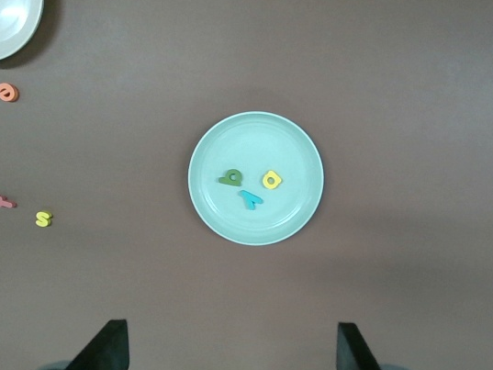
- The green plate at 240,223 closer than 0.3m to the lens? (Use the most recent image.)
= no
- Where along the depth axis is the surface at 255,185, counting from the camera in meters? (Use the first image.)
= 0.545
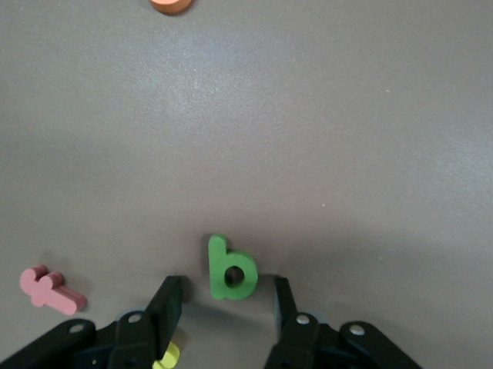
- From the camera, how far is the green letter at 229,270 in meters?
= 0.157
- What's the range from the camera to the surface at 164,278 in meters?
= 0.159
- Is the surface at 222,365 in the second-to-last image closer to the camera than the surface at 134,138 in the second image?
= no
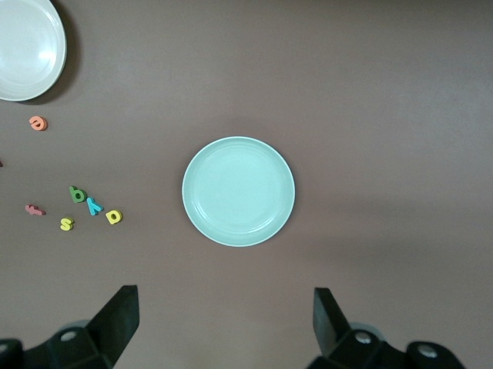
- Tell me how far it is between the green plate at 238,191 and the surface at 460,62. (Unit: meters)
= 0.432
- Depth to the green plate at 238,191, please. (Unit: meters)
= 0.546
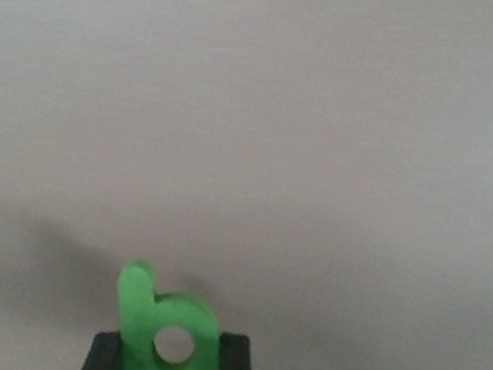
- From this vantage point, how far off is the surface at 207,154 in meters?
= 0.195
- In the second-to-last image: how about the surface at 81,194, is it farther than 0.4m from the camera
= yes
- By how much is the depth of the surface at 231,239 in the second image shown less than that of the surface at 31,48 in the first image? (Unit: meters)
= 0.374
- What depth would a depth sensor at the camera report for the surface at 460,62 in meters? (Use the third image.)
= 0.489
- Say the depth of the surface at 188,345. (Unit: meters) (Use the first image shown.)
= 0.604
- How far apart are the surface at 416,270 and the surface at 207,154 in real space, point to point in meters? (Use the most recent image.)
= 0.077
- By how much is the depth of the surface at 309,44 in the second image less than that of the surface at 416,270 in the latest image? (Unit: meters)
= 0.057
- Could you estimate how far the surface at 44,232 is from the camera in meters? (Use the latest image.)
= 0.193
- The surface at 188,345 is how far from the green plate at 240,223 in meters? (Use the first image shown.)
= 0.240
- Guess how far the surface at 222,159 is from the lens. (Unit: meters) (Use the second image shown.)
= 0.154
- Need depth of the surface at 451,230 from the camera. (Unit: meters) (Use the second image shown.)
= 0.153
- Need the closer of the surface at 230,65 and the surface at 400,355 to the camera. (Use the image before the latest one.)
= surface at 400,355
